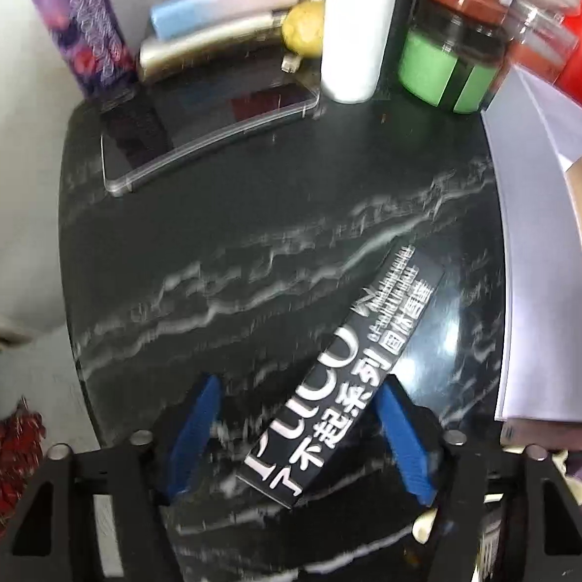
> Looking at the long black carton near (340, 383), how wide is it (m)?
0.026 meters
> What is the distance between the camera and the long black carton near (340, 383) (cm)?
10.6 centimeters
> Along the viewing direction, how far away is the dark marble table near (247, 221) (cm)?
14.5 centimeters
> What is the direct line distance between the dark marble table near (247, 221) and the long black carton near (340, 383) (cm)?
8.9 centimeters
